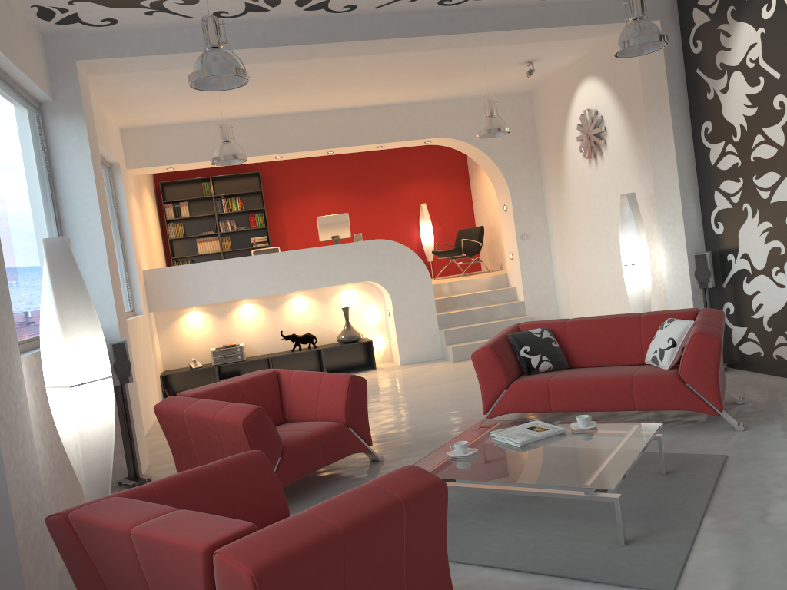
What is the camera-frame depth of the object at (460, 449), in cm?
386.4
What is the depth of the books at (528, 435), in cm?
405.9
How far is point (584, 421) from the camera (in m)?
4.027
